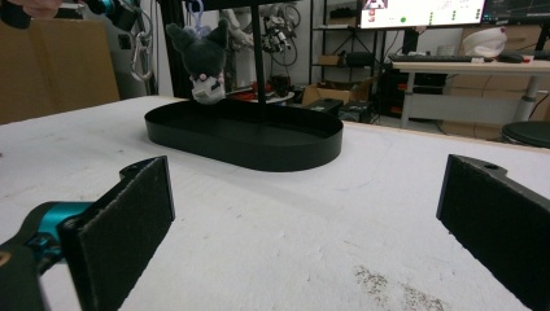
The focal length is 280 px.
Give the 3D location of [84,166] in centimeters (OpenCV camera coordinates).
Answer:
(-21.8, 1.2, 32.3)

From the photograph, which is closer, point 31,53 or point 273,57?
point 31,53

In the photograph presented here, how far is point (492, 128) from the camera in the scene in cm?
205.2

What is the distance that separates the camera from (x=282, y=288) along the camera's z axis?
162 millimetres

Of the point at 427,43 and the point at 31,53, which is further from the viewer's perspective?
the point at 427,43

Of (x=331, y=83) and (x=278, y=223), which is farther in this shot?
(x=331, y=83)

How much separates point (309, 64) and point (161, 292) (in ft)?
10.49

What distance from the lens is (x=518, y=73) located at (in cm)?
110.1

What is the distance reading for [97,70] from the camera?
4.942ft

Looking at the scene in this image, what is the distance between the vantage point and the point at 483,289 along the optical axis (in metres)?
0.16

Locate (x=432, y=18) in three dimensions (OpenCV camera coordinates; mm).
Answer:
(806, -699, 1418)

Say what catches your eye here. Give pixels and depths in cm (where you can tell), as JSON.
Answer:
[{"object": "tray", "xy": [260, 152], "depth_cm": 29.4}, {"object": "carabiner", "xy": [139, 55]}, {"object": "black stand", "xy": [260, 64], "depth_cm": 40.9}, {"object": "plush", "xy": [203, 60], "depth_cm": 42.1}]

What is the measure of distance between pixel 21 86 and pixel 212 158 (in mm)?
1406

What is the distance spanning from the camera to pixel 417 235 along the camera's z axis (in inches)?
7.88

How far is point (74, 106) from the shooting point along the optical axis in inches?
56.31

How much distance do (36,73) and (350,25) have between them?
2567 mm

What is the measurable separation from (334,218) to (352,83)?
260.9 cm

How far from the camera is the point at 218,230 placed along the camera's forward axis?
21.2 cm
